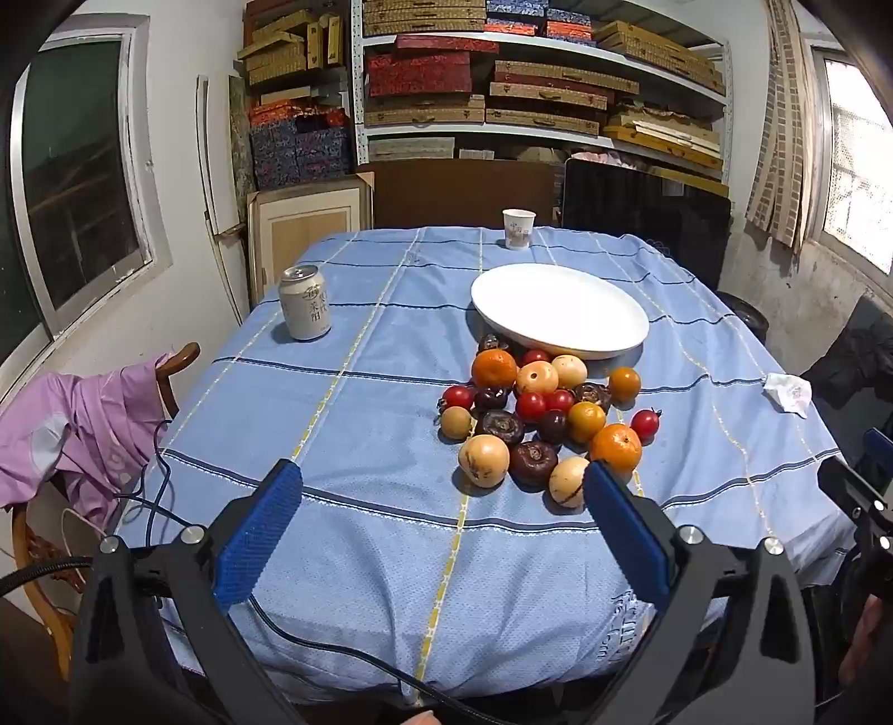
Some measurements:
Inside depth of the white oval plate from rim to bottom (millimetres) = 30
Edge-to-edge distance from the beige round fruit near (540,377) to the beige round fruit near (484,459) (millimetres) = 85
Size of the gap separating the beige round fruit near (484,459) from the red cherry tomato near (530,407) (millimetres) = 55
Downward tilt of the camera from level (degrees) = 35
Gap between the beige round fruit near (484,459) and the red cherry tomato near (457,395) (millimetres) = 58
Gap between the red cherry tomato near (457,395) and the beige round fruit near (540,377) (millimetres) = 48
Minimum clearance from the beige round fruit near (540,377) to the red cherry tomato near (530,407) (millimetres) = 15
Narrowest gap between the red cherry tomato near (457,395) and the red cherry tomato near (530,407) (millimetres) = 40
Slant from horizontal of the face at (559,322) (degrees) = 3
